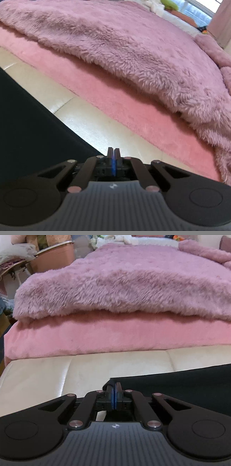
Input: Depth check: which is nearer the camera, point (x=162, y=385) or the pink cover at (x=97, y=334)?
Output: Point (x=162, y=385)
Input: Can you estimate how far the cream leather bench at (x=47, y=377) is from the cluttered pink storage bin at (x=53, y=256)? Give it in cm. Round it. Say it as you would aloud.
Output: One hundred fifty-three centimetres
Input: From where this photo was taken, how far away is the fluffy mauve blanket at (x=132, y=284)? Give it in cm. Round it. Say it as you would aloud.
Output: Twenty-four centimetres
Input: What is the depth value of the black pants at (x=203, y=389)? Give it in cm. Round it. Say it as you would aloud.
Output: Seventeen centimetres
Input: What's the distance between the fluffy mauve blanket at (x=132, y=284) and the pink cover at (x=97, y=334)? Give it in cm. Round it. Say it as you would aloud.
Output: Twelve centimetres
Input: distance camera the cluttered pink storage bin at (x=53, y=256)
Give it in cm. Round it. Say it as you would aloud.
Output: One hundred ten centimetres
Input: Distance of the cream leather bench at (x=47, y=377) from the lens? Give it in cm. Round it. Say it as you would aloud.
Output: Twenty-three centimetres
